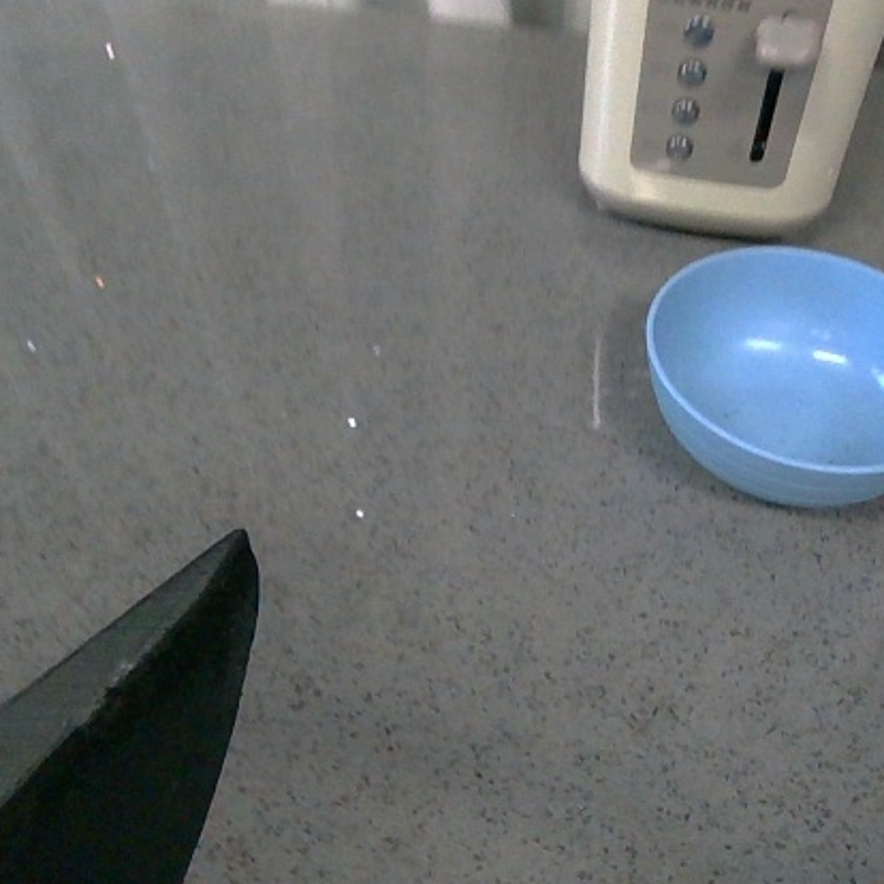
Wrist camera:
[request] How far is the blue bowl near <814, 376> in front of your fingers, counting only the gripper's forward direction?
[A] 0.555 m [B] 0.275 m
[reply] B
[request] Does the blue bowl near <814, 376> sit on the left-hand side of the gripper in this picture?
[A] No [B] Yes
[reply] A
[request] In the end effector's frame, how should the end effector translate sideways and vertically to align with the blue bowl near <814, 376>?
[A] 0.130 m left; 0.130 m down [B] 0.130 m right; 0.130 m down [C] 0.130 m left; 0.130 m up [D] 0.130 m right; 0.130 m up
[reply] B
